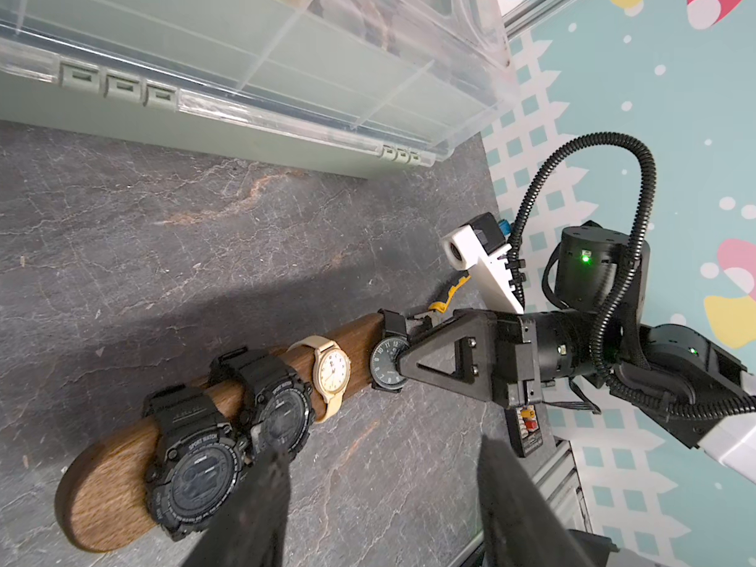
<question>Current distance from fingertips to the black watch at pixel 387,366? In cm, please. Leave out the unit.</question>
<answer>25.9</answer>
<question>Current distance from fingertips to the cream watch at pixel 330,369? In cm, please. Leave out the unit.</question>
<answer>21.9</answer>
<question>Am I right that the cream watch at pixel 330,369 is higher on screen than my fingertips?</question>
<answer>yes</answer>
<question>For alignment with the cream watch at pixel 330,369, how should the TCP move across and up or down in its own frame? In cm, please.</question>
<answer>left 3.9; down 13.4</answer>
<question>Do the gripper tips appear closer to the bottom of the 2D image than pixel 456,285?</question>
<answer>yes</answer>
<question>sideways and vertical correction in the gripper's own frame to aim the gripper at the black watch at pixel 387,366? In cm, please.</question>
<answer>right 0.4; down 16.2</answer>
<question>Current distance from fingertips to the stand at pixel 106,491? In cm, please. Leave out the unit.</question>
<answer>18.3</answer>
